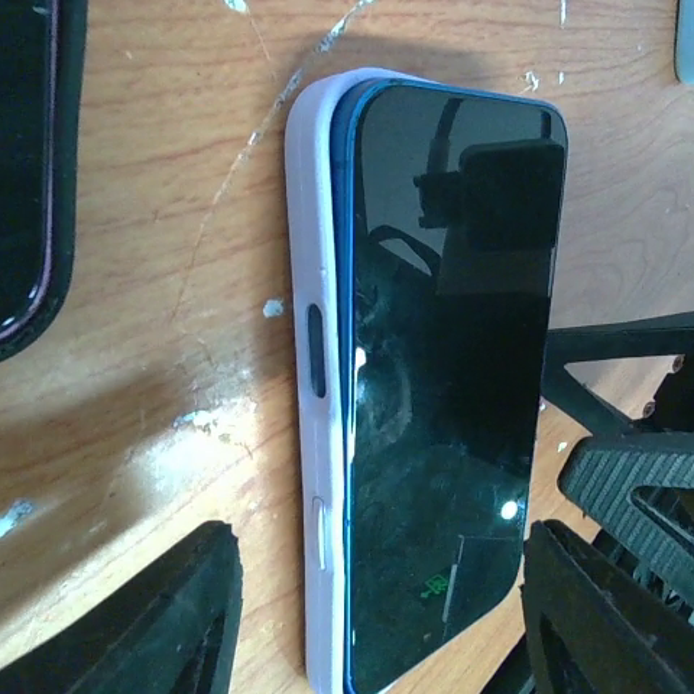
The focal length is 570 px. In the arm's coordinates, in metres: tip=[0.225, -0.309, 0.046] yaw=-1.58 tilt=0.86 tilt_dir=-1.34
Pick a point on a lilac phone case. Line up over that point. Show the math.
Lilac phone case: at (310, 362)
Where the gripper would land: (251, 485)
Offset right in the image ~ 0.010 m
Offset up in the image ~ 0.026 m
Image right, in the arm's axes = (cos(yaw), sin(yaw)) = (cos(-1.58), sin(-1.58)) = (-0.009, -1.000)
Image up, in the arm's axes = (-sin(yaw), cos(yaw)) = (1.000, -0.009)
Move = offset right * image right + offset up * image up = 0.010 * (-0.009, -1.000) + 0.026 * (1.000, -0.009) = (0.026, -0.010) m
New position = tip + move = (0.225, -0.309) + (0.026, -0.010) = (0.251, -0.319) m
Length of the move = sqrt(0.026**2 + (-0.010)**2) = 0.028 m
Lined up before the move (within 0.02 m)? 0.028 >= 0.02, so no
